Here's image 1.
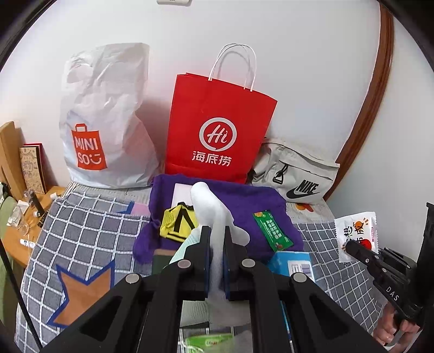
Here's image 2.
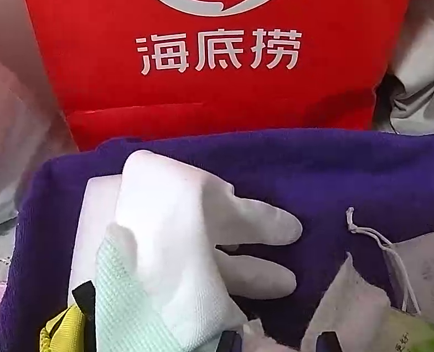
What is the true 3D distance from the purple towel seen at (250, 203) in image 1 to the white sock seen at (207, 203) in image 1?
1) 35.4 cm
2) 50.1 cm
1) 35.4 cm
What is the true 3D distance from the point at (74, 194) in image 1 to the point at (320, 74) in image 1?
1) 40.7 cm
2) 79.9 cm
2) 79.9 cm
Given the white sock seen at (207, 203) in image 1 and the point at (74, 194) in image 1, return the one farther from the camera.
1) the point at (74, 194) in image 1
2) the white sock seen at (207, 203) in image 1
1) the point at (74, 194) in image 1
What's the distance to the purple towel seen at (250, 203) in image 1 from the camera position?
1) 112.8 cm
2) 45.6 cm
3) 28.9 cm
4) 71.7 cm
2) 45.6 cm
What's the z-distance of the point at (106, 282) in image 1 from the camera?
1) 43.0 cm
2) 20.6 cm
2) 20.6 cm
